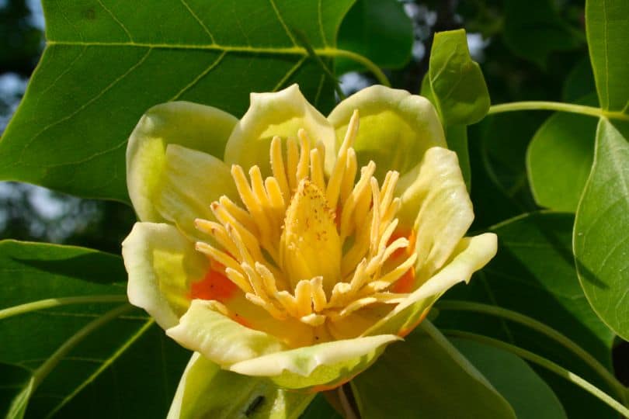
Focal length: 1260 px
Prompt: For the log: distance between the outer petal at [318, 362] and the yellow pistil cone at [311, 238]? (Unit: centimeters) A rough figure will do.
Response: 4 cm

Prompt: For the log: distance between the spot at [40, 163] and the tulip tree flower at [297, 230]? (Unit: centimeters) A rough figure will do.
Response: 5 cm

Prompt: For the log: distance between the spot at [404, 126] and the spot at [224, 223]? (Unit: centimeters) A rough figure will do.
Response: 4 cm

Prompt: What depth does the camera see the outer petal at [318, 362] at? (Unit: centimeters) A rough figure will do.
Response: 19 cm

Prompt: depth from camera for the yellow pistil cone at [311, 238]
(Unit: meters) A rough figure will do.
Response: 0.23 m

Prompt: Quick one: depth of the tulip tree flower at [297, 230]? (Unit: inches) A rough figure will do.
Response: 9 in

